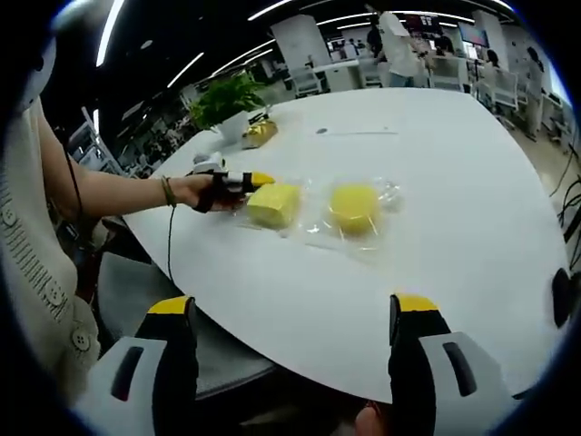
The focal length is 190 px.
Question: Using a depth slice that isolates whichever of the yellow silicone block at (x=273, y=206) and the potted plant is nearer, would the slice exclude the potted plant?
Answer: yes

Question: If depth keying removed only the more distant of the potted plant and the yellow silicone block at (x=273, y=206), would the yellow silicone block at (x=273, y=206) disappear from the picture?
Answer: no

